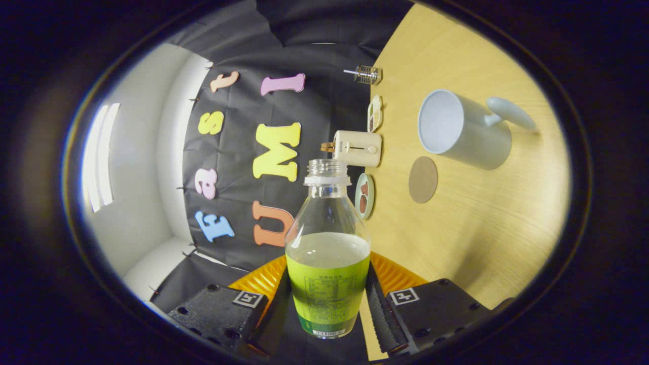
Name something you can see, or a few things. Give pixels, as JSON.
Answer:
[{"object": "desk", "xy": [482, 227]}, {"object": "white panel", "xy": [101, 157]}]

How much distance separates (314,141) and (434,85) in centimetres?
66.3

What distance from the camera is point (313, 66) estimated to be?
717 mm

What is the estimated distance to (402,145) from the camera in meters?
0.435

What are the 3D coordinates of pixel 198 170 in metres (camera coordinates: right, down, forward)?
(-0.960, -0.128, 0.908)

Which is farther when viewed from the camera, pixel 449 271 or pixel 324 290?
pixel 449 271

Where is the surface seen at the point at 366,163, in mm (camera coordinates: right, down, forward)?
(127, -87, 545)

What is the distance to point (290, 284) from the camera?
0.104m

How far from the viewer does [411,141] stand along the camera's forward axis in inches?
15.09

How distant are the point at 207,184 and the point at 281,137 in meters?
0.671

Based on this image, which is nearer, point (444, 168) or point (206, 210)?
point (444, 168)

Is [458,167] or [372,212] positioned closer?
[458,167]

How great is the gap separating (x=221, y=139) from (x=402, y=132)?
103.2 cm

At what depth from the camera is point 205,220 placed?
0.972 m

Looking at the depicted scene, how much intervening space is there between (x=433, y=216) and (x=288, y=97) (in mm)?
929

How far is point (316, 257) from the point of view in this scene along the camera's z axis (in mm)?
93

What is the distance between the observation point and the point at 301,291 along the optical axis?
0.308ft

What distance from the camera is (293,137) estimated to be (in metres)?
0.823
